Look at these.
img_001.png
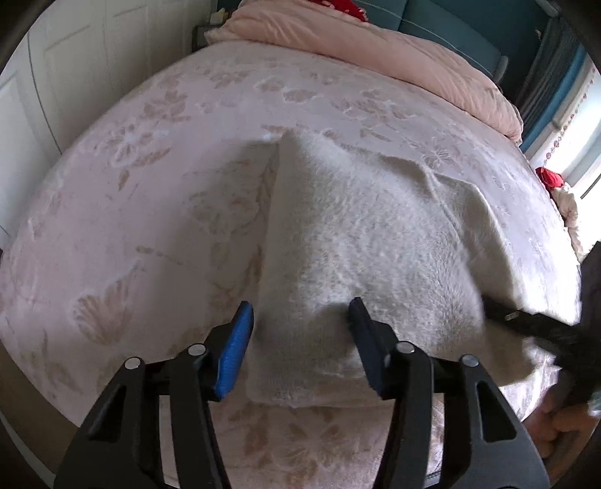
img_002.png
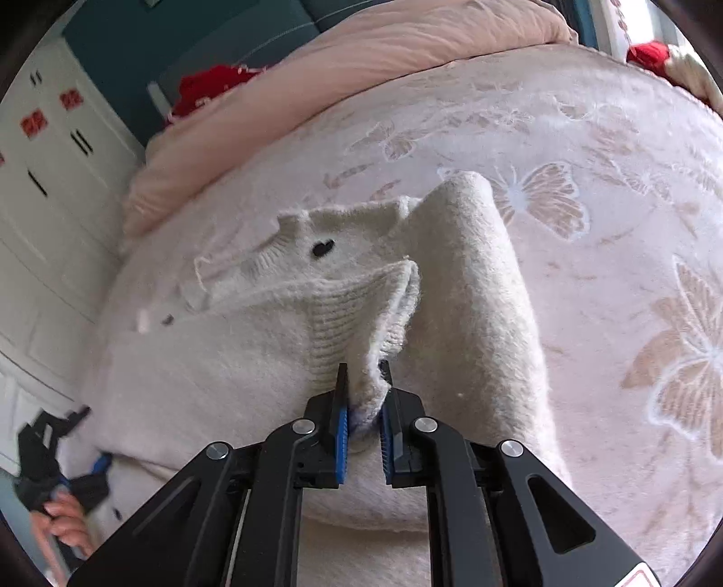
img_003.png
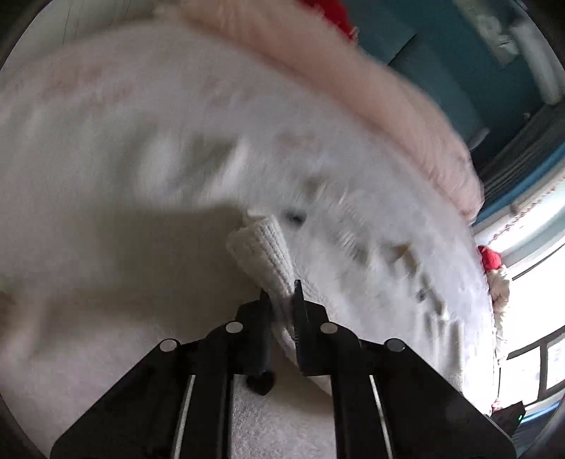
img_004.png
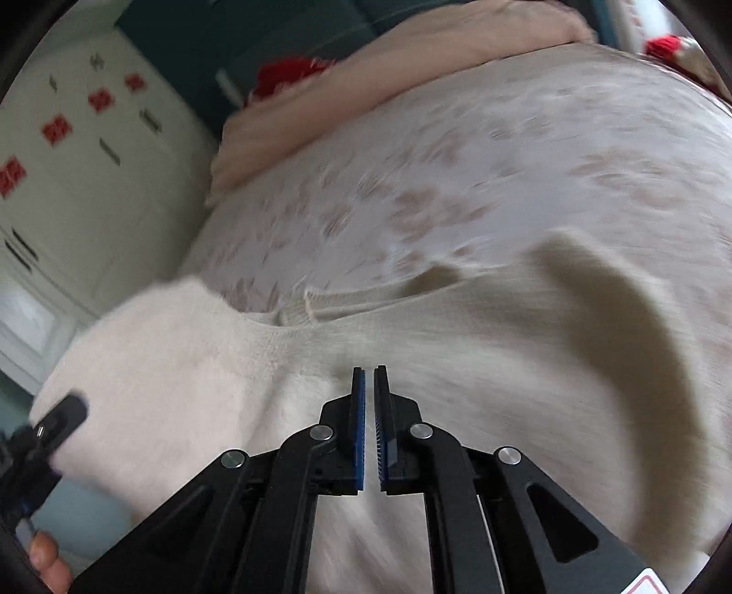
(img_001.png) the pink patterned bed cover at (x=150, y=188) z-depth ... 19.4 cm
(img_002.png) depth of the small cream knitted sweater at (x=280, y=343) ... 17.8 cm
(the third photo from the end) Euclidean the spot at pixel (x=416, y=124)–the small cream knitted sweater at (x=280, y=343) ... 30.3 cm
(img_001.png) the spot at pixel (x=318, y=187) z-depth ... 17.5 cm
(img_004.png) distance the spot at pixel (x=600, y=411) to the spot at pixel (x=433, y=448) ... 13.3 cm
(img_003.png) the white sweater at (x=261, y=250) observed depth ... 12.0 cm
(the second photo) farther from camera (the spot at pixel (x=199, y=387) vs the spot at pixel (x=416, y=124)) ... the spot at pixel (x=416, y=124)
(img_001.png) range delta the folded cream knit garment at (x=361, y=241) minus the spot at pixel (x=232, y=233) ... -3.6 cm
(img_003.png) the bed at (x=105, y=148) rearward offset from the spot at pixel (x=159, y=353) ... 6.5 cm
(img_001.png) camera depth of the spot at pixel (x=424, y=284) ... 14.7 cm
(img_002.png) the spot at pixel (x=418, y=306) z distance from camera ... 15.4 cm
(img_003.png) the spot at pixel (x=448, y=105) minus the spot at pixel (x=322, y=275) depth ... 79.1 cm
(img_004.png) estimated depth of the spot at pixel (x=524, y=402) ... 14.5 cm
